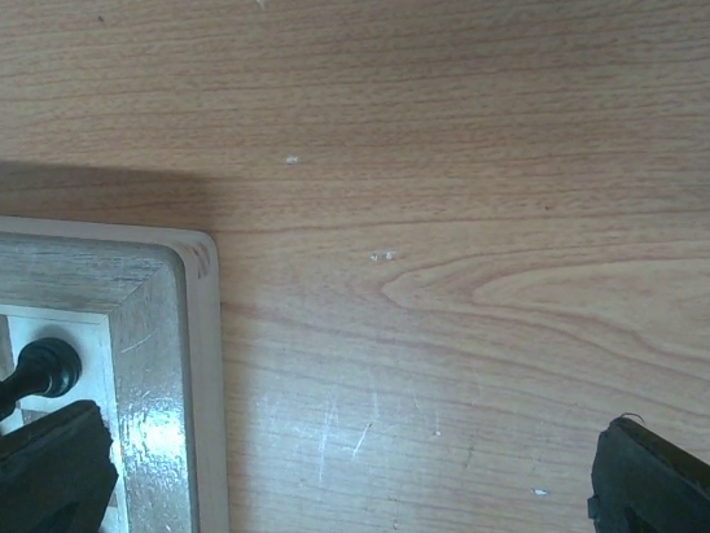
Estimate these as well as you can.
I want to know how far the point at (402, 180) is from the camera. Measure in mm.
143 millimeters
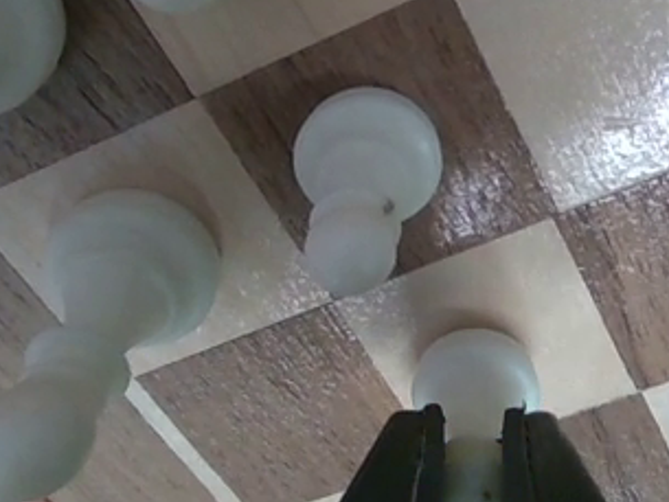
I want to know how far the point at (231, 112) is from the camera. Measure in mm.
96 millimeters
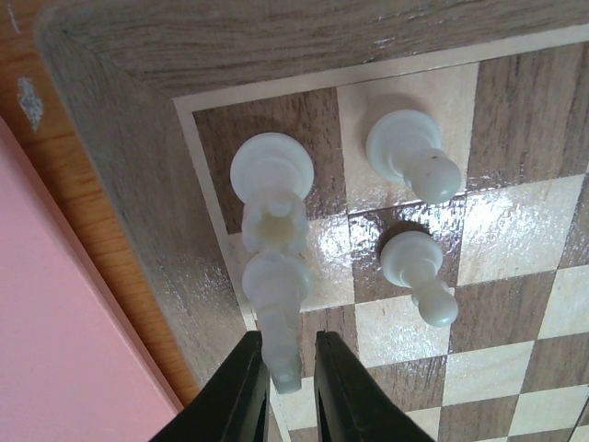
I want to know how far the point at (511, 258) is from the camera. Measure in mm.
100 millimeters
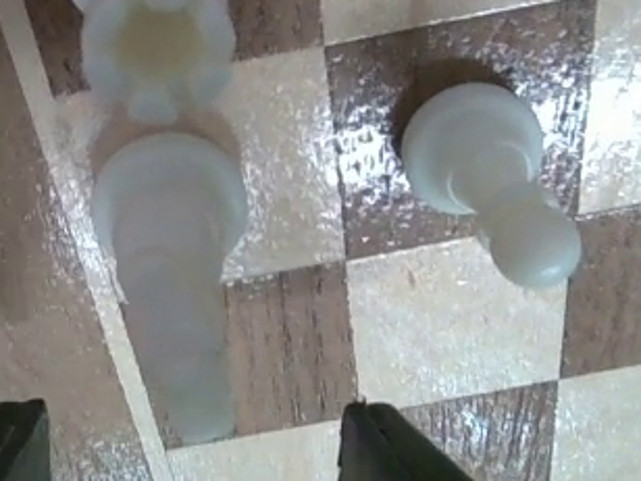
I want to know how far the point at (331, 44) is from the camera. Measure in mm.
88 millimeters
